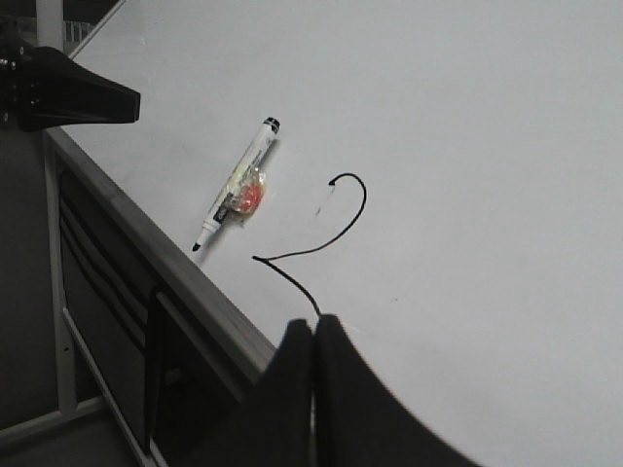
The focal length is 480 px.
Input: Tell me: the spot at (505, 146) or the spot at (583, 286), which is nearer the camera? Tell me briefly.
Output: It's the spot at (583, 286).
Input: How far back from the lens is the spot at (316, 76)? A rough figure will do. Tell me briefly.
Output: 18 in or so.
Input: How far into the scene is the spot at (352, 106), counting from the camera? A rough figure will do. Tell me briefly.
Output: 16 in or so.
Input: In this picture, how far from the camera is the spot at (422, 333)? A rough figure will do. Tell me briefly.
Output: 11 in, roughly.
